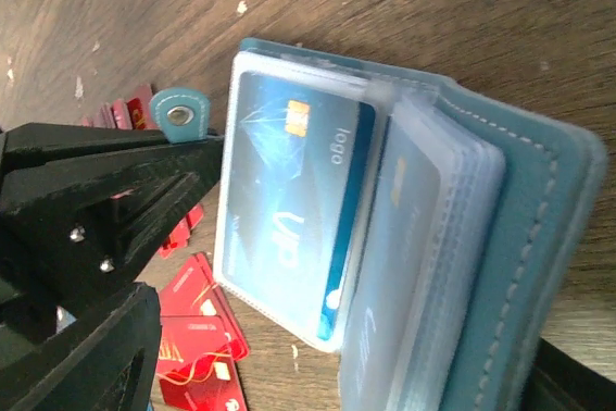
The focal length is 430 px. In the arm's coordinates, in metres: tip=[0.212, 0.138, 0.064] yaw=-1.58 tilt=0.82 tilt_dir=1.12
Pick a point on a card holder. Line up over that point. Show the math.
Card holder: pixel (554, 159)
Spot straight below the gripper: (410, 250)
Offset right in the image ≈ 0.049 m
Offset up in the image ≈ 0.038 m
Image right, in the arm's axes = (cos(yaw), sin(yaw)) = (cos(-1.58), sin(-1.58)) = (-0.009, -1.000)
Image up, in the arm's axes = (-sin(yaw), cos(yaw)) = (1.000, -0.009)
Move = offset right · image right + offset up · image up = 0.049 · (-0.009, -1.000) + 0.038 · (1.000, -0.009) = (0.038, -0.049) m
Target = tip + move = (0.212, 0.138) + (0.038, -0.049) = (0.250, 0.089) m
Distance to move = √(0.038² + (-0.049)²) = 0.062 m
Lined up before moving (within 0.02 m)? 0.062 ≥ 0.02, so no
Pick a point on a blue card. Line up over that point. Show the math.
Blue card: pixel (301, 137)
Spot straight below the gripper: (410, 250)
Offset right in the image ≈ -0.031 m
Offset up in the image ≈ 0.035 m
Image right, in the arm's axes = (cos(yaw), sin(yaw)) = (cos(-1.58), sin(-1.58)) = (-0.009, -1.000)
Image up, in the arm's axes = (-sin(yaw), cos(yaw)) = (1.000, -0.009)
Move = offset right · image right + offset up · image up = -0.031 · (-0.009, -1.000) + 0.035 · (1.000, -0.009) = (0.035, 0.031) m
Target = tip + move = (0.212, 0.138) + (0.035, 0.031) = (0.247, 0.169) m
Distance to move = √(0.035² + 0.031²) = 0.047 m
Lined up before moving (within 0.02 m)? 0.047 ≥ 0.02, so no
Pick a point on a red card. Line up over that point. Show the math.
Red card: pixel (195, 339)
Spot straight below the gripper: (410, 250)
Offset right in the image ≈ -0.121 m
Offset up in the image ≈ -0.080 m
Image right, in the arm's axes = (cos(yaw), sin(yaw)) = (cos(-1.58), sin(-1.58)) = (-0.009, -1.000)
Image up, in the arm's axes = (-sin(yaw), cos(yaw)) = (1.000, -0.009)
Move = offset right · image right + offset up · image up = -0.121 · (-0.009, -1.000) + (-0.080) · (1.000, -0.009) = (-0.079, 0.122) m
Target = tip + move = (0.212, 0.138) + (-0.079, 0.122) = (0.133, 0.260) m
Distance to move = √((-0.079)² + 0.122²) = 0.145 m
Lined up before moving (within 0.02 m)? 0.145 ≥ 0.02, so no
